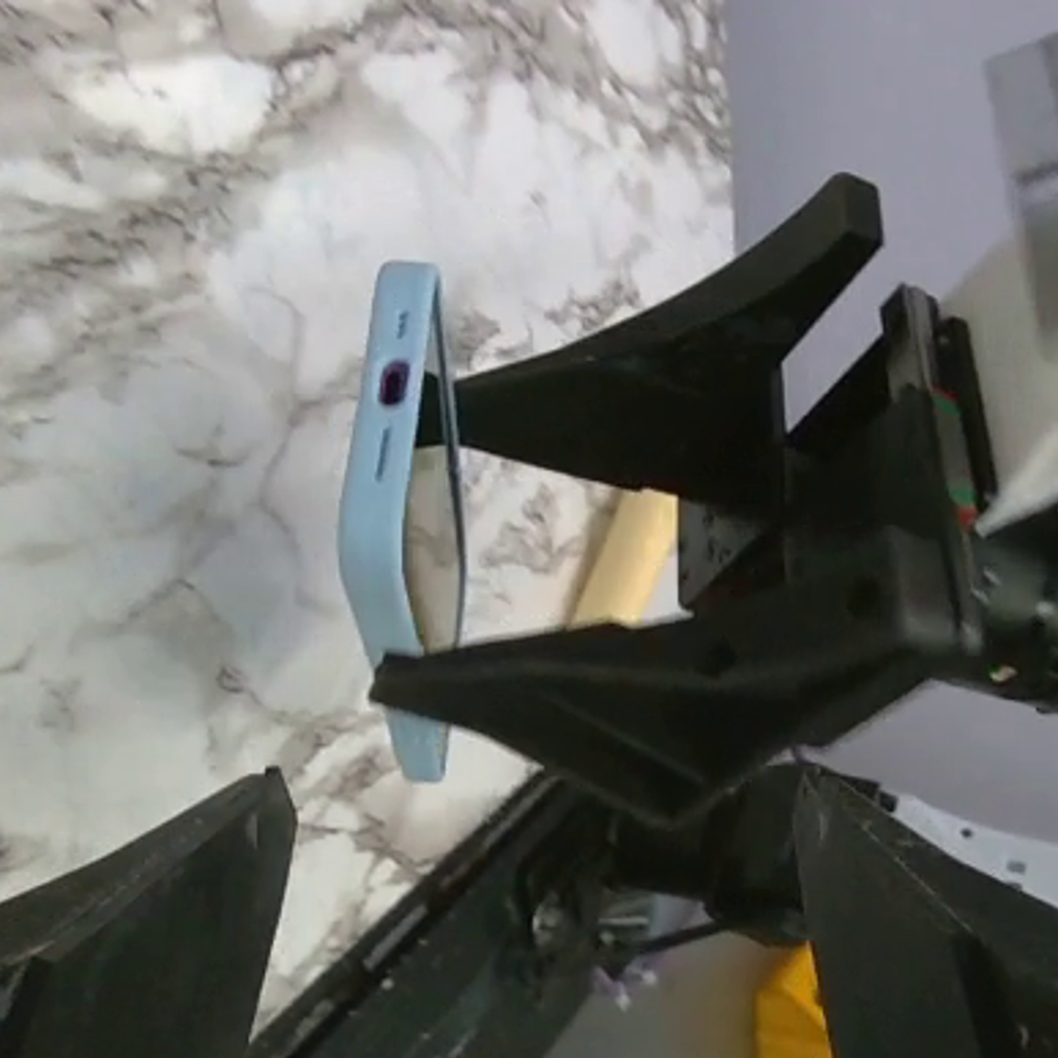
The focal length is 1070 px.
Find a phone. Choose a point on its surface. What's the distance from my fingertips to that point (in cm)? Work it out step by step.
Where the fingertips would meet: pixel (538, 804), depth ≈ 14.9 cm
Phone: pixel (403, 526), depth ≈ 19.9 cm
Ahead = object depth - fingertip depth = 19.9 - 14.9 = 5.0 cm
Right of the fingertips ≈ -2.7 cm
Down from the fingertips ≈ -4.5 cm
Straight-line distance = √(ahead² + right² + down²) = √(5.0² + (-2.7)² + (-4.5)²) = 7.2 cm
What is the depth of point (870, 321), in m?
0.717
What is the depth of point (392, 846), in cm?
42.5
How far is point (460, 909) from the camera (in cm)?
47.7
